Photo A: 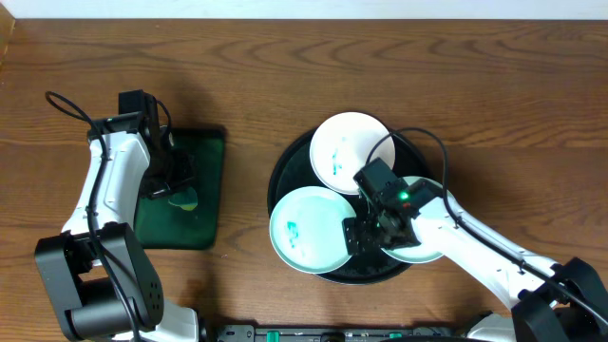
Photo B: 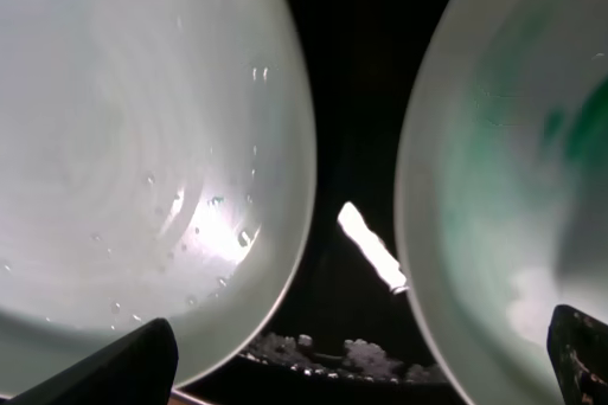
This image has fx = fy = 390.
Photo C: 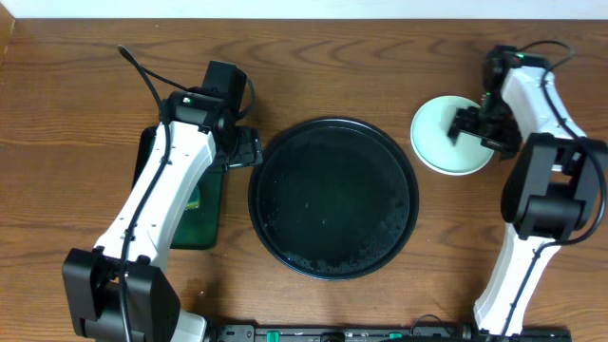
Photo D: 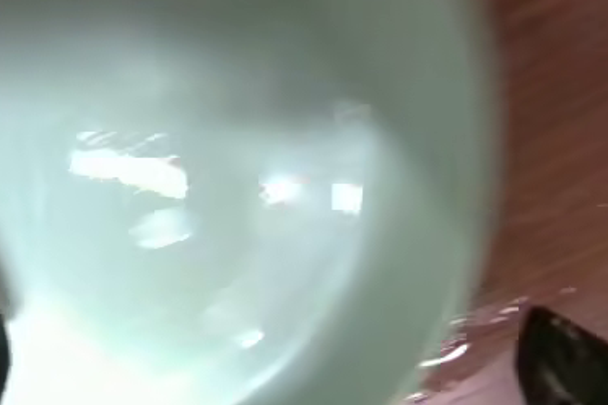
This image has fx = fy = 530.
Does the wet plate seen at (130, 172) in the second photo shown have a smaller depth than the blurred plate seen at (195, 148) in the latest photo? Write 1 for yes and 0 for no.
0
